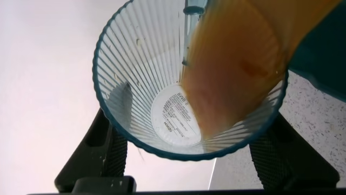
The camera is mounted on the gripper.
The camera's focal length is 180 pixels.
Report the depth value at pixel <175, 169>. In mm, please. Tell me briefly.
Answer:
The range from the camera to pixel <175, 169> is 582 mm.
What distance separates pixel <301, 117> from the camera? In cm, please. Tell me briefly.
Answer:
The z-distance from the camera to pixel <301, 117> is 23.6 cm.
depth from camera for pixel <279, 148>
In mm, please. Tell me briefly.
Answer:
In camera coordinates, pixel <279, 148> has a depth of 73 mm.
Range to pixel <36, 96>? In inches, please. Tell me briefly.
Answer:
Pixel <36, 96> is at a depth of 12.1 in.
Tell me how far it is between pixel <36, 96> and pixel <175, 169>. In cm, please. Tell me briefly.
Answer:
The 3D distance between pixel <36, 96> and pixel <175, 169> comes to 44.6 cm.
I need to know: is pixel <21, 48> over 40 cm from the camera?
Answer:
No.
